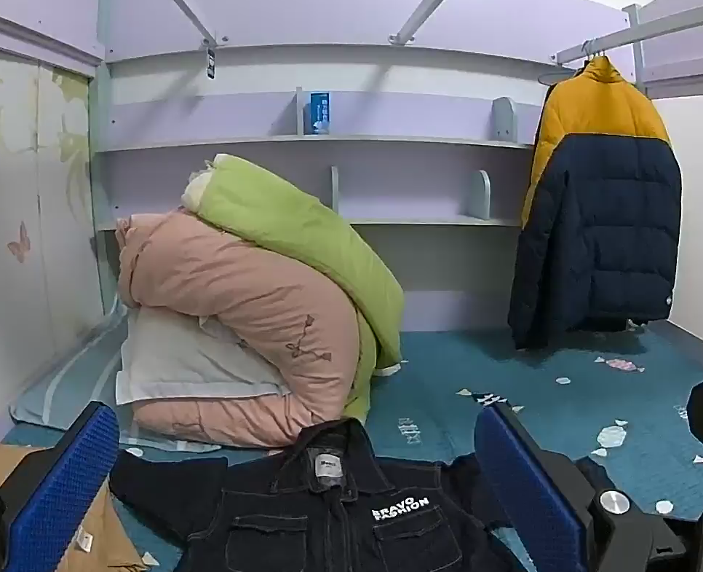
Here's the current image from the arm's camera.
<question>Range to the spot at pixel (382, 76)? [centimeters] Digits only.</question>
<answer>130.7</answer>
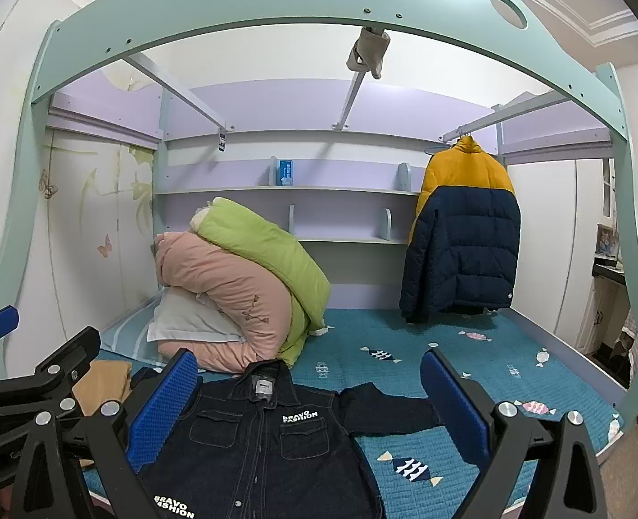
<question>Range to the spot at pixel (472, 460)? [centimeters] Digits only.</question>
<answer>6.2</answer>
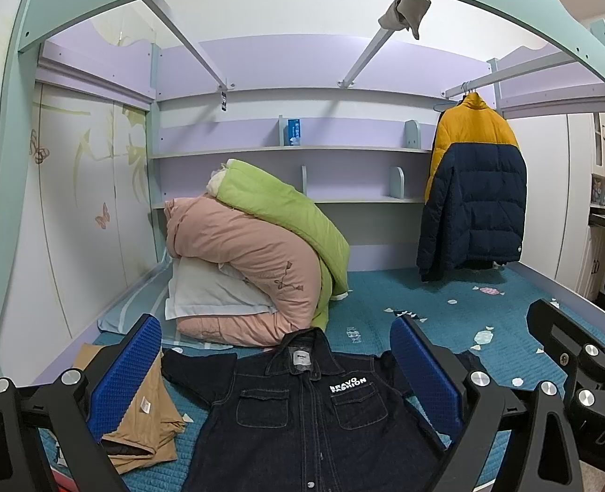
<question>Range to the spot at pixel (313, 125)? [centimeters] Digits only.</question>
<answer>129.3</answer>
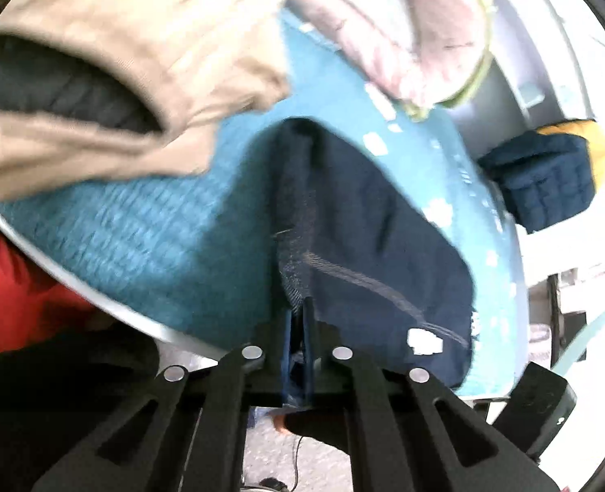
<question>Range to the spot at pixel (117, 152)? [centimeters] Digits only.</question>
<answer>9.9</answer>
